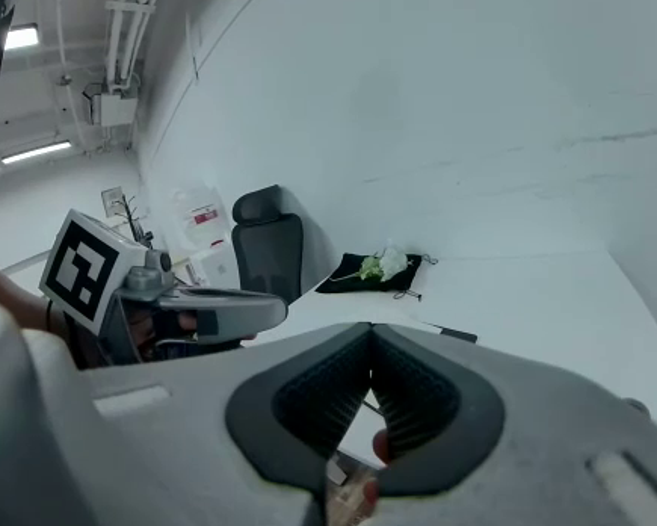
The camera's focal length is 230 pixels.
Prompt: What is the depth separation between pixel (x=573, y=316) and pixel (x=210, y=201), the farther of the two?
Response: 128.2 cm

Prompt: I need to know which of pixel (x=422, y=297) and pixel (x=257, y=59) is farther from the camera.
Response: Pixel (x=257, y=59)

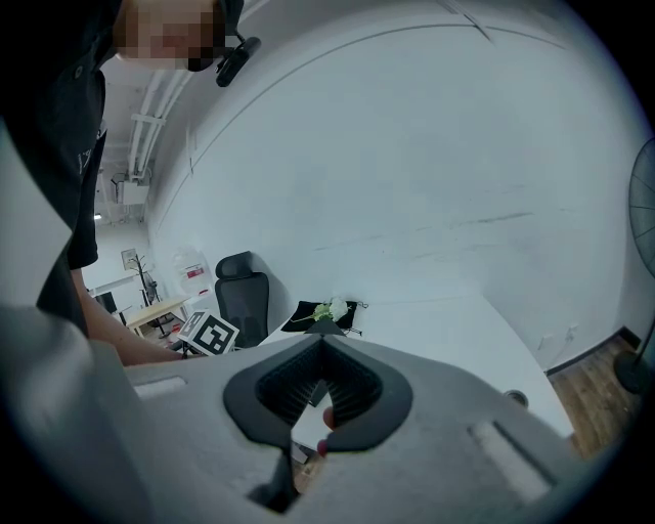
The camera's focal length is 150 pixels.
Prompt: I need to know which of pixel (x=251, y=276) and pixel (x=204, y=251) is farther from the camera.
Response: Pixel (x=204, y=251)

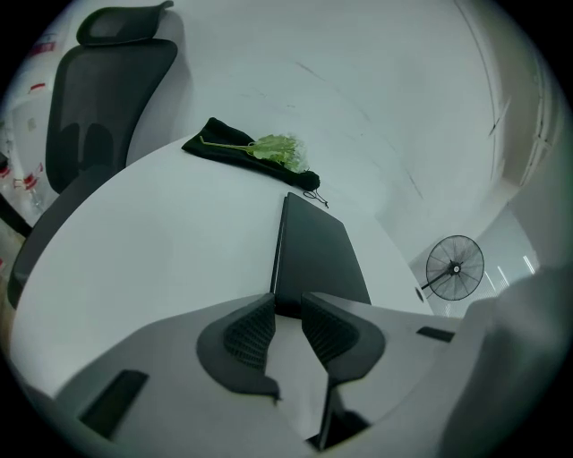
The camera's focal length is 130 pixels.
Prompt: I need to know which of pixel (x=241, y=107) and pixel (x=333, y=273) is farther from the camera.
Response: Pixel (x=241, y=107)

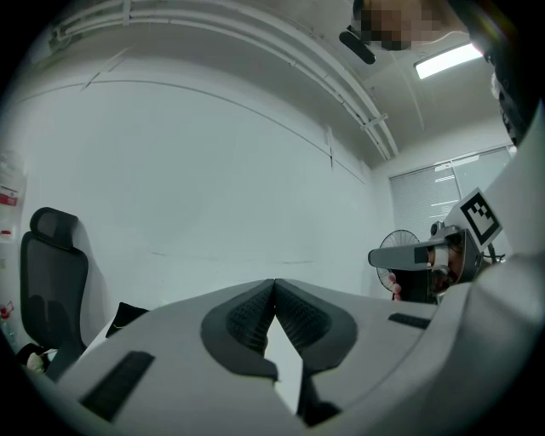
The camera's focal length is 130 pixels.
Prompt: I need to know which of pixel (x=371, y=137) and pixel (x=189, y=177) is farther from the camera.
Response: Pixel (x=371, y=137)

